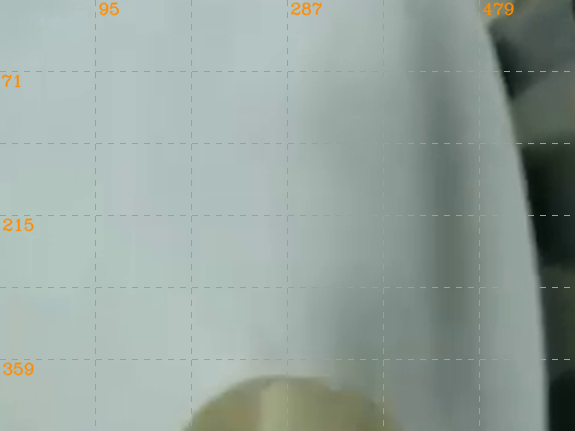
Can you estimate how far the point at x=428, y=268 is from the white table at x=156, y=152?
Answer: 6.2 inches.
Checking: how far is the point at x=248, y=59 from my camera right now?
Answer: 9.4 inches.
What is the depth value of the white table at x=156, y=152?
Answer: 9.3 inches.
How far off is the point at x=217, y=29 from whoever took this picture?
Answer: 9.7 inches.
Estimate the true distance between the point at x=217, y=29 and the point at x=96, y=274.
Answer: 6.3 inches.
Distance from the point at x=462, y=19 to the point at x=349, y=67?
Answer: 3.1 inches.
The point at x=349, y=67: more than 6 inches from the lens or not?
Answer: Yes.
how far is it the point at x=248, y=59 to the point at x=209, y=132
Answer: 1.9 inches.
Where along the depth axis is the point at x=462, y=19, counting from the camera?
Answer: 9.0 inches.
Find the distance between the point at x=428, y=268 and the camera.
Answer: 8.0 inches.
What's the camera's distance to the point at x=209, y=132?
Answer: 9.2 inches.
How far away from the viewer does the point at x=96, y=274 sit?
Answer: 9.0 inches.
